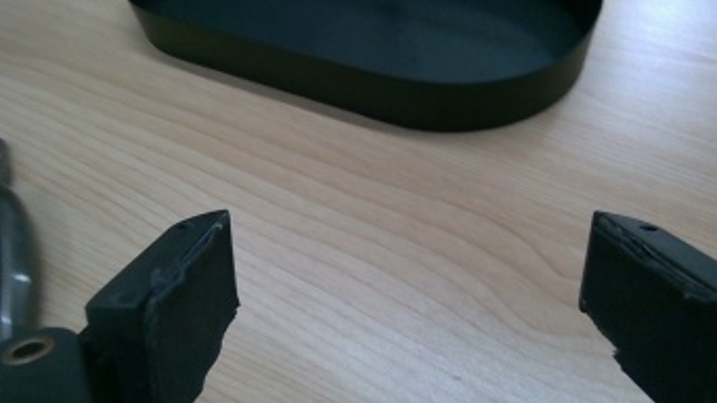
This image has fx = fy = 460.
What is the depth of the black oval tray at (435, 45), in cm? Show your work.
True size ≈ 24.6 cm
Opposite edges: (154, 44), (588, 44)
Apparent size = 588 - 154 = 434 px
Distance from the camera = focal length × true size / apparent size = 460 × 24.6 / 434 = 26.1 cm
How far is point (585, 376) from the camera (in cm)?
14.9
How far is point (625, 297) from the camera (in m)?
0.081
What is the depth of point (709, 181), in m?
0.192
